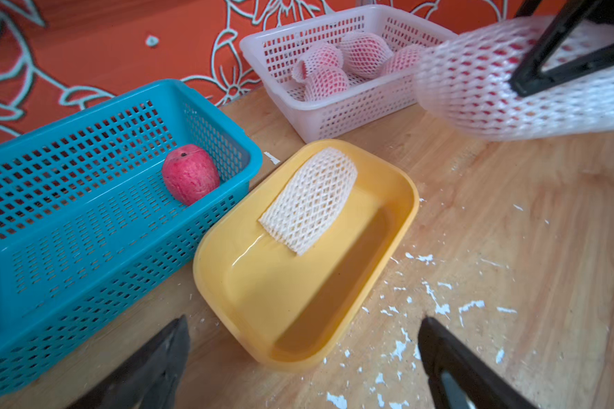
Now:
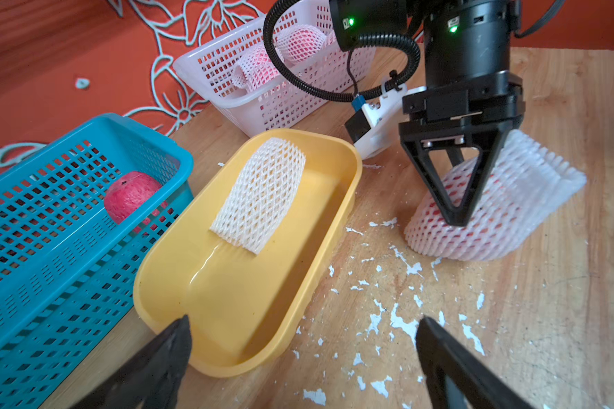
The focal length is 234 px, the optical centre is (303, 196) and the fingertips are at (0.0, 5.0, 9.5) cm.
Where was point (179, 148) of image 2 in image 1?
[249, 140]
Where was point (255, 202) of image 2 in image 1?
[308, 207]
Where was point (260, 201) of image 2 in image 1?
[313, 208]
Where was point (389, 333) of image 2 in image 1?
[412, 362]
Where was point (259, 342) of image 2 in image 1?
[297, 342]
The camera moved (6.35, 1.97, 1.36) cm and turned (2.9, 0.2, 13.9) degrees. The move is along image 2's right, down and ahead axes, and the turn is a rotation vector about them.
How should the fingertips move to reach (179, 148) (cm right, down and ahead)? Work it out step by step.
Same point in image 1: (249, 140)
Lens distortion: small
With the camera's turn undone = (249, 140) rotated by (-2.9, -0.2, -13.9) degrees = (238, 167)
Shift in x = 238 - 179 = 59 px
Pixels from centre = 238 - 303 = -65 px
Depth = (focal length × move right - pixels from centre × move ahead) / shift = (234 × 6.35 - (-65) × 1.36) / 59 = (1485.9 - (-88.4)) / 59 = 1574.3 / 59 = 26.7 cm
Right of the camera ≈ -14.1 cm
Down from the camera ≈ -5.2 cm
Offset = (right, down, depth) - fingertips = (-14.1, -5.2, 26.7) - (0.0, 5.0, 9.5) = (-14.1, -10.2, 17.2) cm
If I closed now, would that point be between the fingertips? no
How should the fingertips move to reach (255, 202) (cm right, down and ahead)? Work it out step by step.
Same point in image 1: (308, 207)
Lens distortion: small
With the camera's turn undone = (308, 207) rotated by (-2.9, -0.2, -13.9) degrees = (311, 217)
Shift in x = 311 - 255 = 56 px
Pixels from centre = 311 - 303 = 8 px
Depth = (focal length × move right - pixels from centre × move ahead) / shift = (234 × 6.35 - 8 × 1.36) / 56 = (1485.9 - 10.88) / 56 = 1475.02 / 56 = 26.3 cm
Right of the camera = (x - centre x) × depth / focal length = (255 - 303) × 26.3 / 234 = -5.4 cm
Down from the camera = (y - centre y) × depth / focal length = (202 - 196) × 26.3 / 234 = 0.7 cm
Offset = (right, down, depth) - fingertips = (-5.4, 0.7, 26.3) - (0.0, 5.0, 9.5) = (-5.4, -4.3, 16.8) cm
If I closed now, would that point be between the fingertips? no
